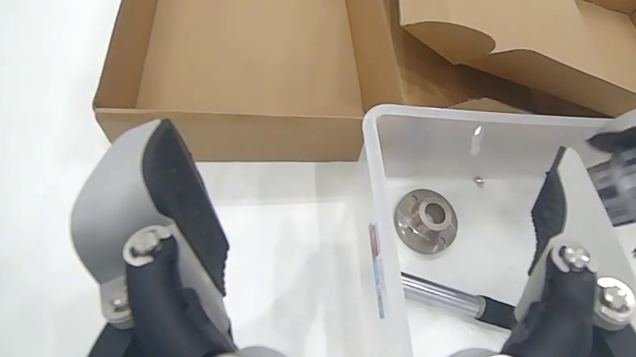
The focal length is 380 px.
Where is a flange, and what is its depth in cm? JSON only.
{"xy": [425, 220], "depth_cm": 32.2}
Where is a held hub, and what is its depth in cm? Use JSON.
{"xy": [631, 185], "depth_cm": 23.2}
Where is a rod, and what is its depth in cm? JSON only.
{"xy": [451, 300], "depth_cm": 29.7}
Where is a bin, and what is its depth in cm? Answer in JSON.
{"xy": [387, 123], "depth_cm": 27.6}
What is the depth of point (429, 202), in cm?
33.1
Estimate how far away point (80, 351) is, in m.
0.237
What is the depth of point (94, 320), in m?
0.248
